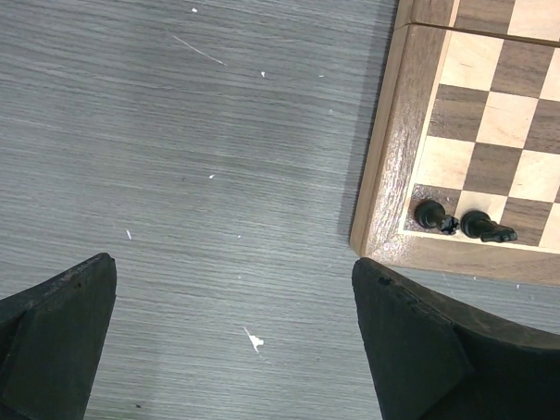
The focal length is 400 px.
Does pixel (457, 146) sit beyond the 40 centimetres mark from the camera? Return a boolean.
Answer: False
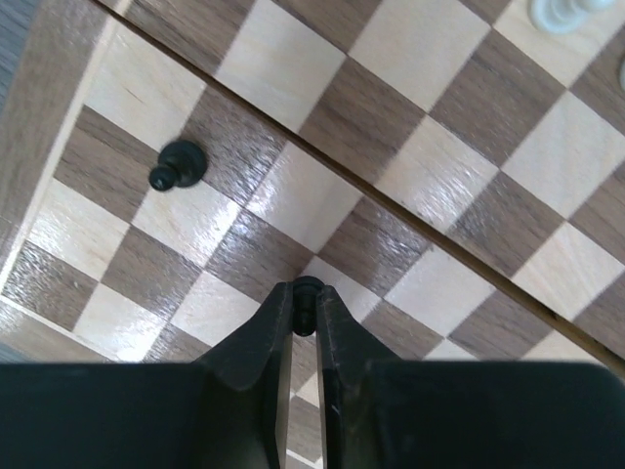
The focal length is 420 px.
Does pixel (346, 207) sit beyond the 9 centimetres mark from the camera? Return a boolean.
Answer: True
